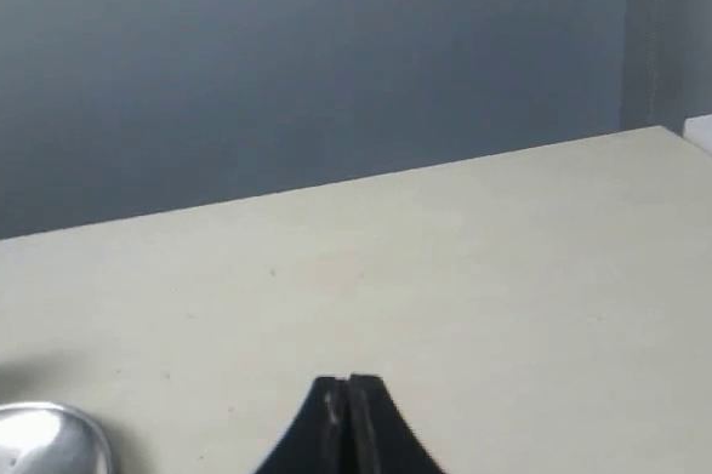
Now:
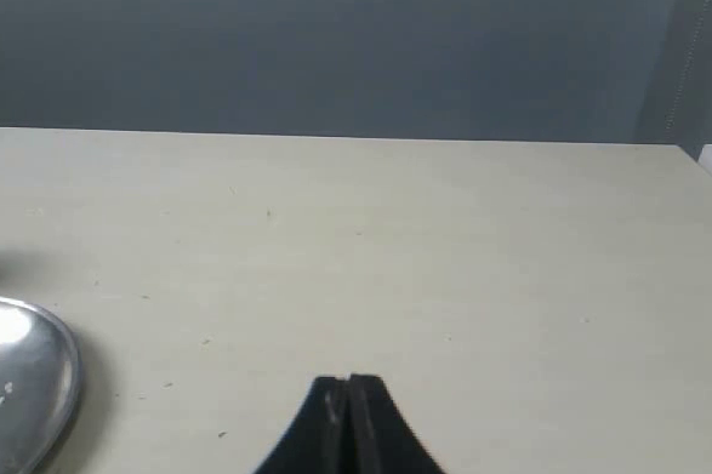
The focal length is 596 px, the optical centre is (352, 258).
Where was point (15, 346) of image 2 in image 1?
[50, 447]
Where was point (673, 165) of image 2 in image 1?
[659, 146]
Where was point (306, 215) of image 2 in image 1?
[307, 265]
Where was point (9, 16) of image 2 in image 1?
[1, 132]
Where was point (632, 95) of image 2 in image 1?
[607, 85]
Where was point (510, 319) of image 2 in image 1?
[520, 331]
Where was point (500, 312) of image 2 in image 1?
[509, 325]
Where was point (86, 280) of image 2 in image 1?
[108, 370]
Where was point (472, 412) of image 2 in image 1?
[497, 431]
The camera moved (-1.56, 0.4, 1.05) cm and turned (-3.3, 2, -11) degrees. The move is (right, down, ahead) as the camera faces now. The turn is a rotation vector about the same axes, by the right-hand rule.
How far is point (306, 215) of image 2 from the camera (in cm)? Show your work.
In image 1: (307, 265)
Lens distortion: small
Without the rotation = (307, 265) rotated by (3.3, -2, 11) degrees = (289, 220)
Parallax in x = 289 - 306 = -17 px
Pixels from centre = 289 - 352 = -63 px
Depth = (focal length × move right - pixels from centre × move ahead) / parallax = (596 × (-1.56) - (-63) × 1.05) / (-17) = (-929.76 - (-66.15)) / (-17) = -863.61 / (-17) = 50.8 cm
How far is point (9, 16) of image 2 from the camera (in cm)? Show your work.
In image 1: (1, 132)
Lens distortion: small
Without the rotation = (1, 132) rotated by (3.3, -2, 11) degrees = (1, 23)
Parallax in x = 1 - 9 = -8 px, too small to triangulate
Estimated depth ≈ 77.5 cm
